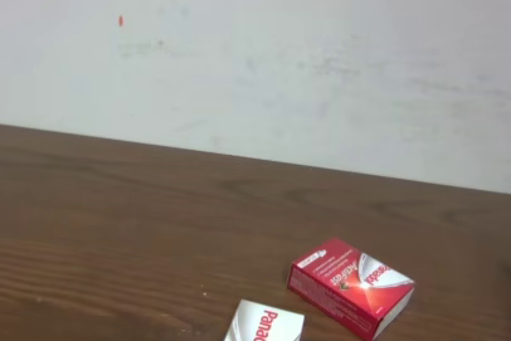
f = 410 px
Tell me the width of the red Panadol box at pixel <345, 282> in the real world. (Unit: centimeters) About 9 centimeters across.
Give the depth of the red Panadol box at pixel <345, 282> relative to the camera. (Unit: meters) Looks like 0.34 meters.
